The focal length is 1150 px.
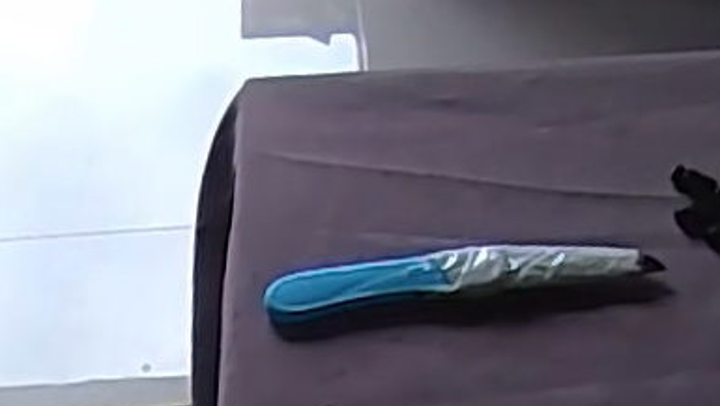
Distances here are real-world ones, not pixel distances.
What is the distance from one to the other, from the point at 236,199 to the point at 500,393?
0.551 feet

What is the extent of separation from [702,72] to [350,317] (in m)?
0.239

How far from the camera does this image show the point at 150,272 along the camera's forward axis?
1.313m

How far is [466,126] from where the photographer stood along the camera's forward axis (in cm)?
57.4

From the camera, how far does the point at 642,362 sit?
1.489 ft

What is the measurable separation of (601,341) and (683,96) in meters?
0.169

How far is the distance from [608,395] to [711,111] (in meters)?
0.188

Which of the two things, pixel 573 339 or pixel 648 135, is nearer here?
pixel 573 339

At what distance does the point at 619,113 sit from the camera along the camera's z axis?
1.868 ft

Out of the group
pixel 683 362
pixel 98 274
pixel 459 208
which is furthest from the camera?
pixel 98 274

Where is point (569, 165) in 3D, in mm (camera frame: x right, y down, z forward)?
(99, -18, 542)

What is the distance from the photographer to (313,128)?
579 millimetres

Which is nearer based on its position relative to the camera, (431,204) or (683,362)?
(683,362)

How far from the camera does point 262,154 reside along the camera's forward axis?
0.570 meters

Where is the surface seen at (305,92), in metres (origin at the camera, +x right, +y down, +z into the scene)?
(-0.028, -0.058, 0.604)

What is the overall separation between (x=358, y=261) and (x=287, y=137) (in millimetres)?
107

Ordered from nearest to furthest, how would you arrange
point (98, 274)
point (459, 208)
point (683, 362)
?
point (683, 362) < point (459, 208) < point (98, 274)

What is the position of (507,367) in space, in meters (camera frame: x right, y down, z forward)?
(0.059, 0.066, 0.460)

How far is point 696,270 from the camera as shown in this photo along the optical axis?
0.490 metres

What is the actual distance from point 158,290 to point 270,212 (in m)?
0.833

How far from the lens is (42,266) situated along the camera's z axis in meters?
1.331

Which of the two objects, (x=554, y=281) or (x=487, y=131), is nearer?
(x=554, y=281)

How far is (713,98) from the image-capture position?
57.0 cm
